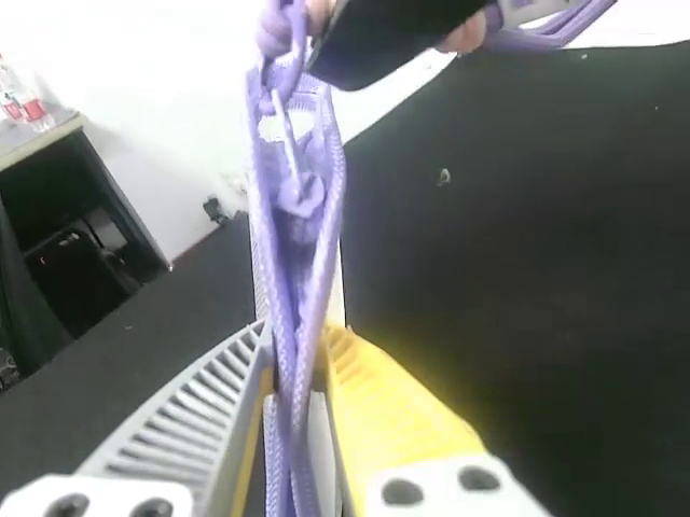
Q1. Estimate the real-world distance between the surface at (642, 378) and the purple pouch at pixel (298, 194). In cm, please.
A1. 24.5 centimetres

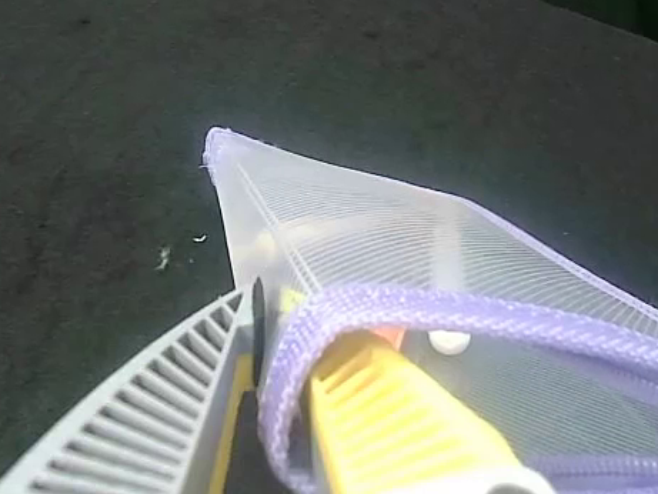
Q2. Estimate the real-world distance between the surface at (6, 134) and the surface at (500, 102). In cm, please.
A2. 24.3 centimetres

